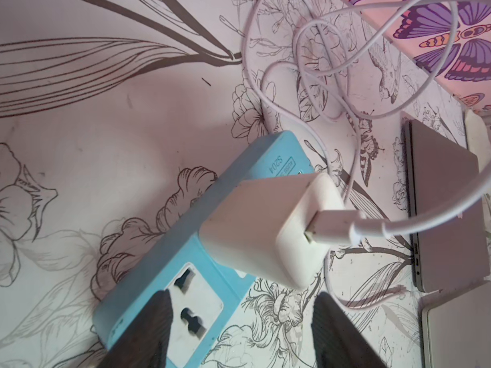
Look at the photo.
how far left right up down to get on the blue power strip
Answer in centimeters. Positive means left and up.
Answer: (-2, +0)
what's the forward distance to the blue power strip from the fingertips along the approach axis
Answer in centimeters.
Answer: 10
